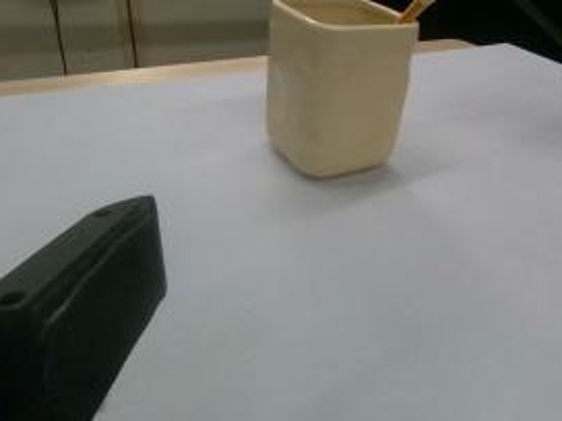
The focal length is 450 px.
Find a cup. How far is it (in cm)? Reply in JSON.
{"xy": [341, 48], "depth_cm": 26.5}
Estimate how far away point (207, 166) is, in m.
0.32
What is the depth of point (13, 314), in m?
0.05
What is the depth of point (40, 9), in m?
1.19
